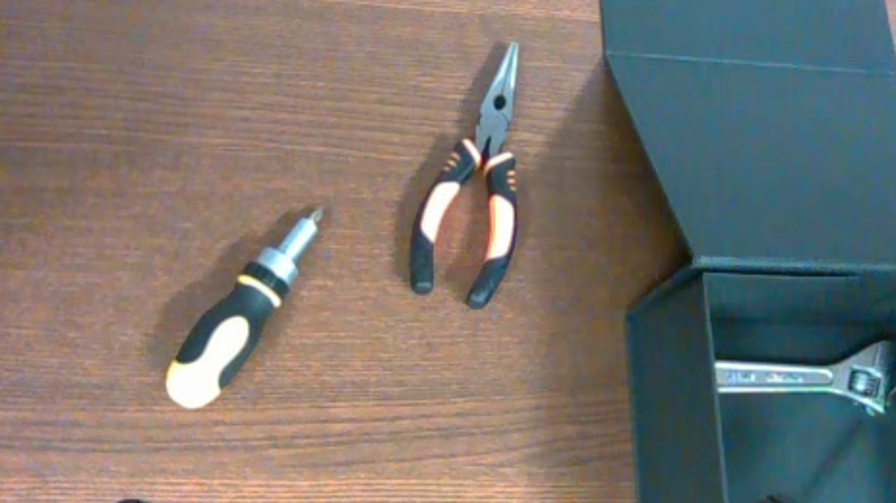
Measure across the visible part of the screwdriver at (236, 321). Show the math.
True span ≈ 12.0 cm
Edge pixels: (176, 402), (321, 209)
Apparent span = √((321 - 176)² + (402 - 209)²) = 241 px
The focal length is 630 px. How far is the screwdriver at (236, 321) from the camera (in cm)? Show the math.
Depth = focal length × true span / apparent span = 630 × 12.0 / 241 = 31.4 cm
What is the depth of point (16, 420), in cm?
30.0
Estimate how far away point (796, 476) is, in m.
0.338
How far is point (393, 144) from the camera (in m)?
0.360
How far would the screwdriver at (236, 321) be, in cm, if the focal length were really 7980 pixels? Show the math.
Depth = focal length × true span / apparent span = 7980 × 12.0 / 241 = 397.3 cm
